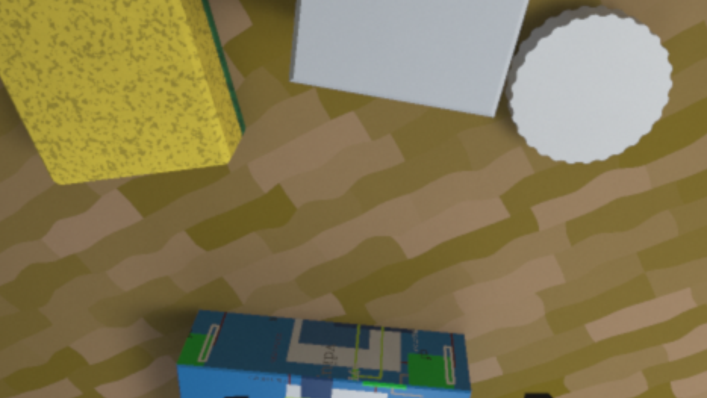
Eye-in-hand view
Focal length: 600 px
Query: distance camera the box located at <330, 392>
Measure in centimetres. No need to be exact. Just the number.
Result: 26
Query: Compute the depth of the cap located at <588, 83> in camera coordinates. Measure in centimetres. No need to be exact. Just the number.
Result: 21
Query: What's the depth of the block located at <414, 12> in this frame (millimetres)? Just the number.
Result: 153
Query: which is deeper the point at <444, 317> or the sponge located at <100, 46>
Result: point at <444, 317>
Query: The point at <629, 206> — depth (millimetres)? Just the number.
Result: 244
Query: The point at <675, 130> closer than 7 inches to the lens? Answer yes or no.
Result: no
